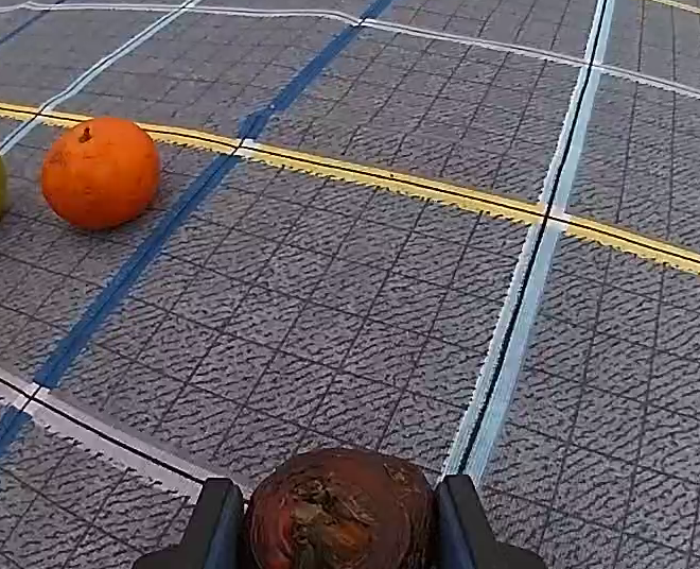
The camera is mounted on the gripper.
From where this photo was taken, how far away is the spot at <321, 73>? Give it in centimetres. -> around 25.2 centimetres
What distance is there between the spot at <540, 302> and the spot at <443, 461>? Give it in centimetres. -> around 5.3 centimetres
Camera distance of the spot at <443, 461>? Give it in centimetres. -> around 13.5 centimetres
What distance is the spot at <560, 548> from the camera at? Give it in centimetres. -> around 11.9 centimetres
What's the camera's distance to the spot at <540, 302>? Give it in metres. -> around 0.164 metres
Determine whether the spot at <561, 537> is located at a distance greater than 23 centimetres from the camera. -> no
